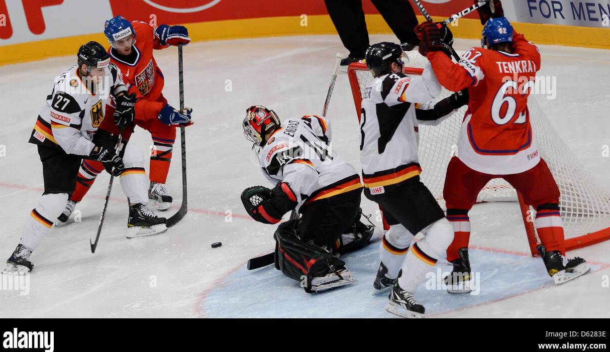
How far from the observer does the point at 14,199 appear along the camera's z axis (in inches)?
417

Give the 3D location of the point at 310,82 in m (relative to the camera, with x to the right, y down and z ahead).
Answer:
(0.06, -0.91, 14.29)

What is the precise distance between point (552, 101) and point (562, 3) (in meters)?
2.18

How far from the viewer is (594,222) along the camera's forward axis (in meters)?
7.38

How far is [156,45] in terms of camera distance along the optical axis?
998cm

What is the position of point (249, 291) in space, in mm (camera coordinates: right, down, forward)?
(-273, 570, 7223)

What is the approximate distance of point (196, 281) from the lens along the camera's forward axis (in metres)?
7.66

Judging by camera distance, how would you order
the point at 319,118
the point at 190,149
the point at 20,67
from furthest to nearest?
the point at 20,67
the point at 190,149
the point at 319,118

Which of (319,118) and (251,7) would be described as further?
(251,7)

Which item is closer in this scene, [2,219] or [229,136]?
[2,219]

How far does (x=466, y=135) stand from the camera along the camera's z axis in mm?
6324

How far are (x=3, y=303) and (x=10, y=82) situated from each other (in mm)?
9022

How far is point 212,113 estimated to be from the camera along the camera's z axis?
1337cm

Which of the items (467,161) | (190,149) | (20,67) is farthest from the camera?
(20,67)

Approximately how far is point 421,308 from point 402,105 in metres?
0.85

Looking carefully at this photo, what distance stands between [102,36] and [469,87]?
38.9 ft

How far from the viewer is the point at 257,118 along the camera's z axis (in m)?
7.53

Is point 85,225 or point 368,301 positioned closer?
point 368,301

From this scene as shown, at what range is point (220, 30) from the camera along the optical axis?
58.8 ft

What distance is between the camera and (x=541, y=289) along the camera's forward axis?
6.35 m

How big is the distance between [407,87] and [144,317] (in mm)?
1875

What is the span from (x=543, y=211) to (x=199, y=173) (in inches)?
196

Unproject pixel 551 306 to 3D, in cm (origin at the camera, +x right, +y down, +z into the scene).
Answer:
(101, 54, 603)
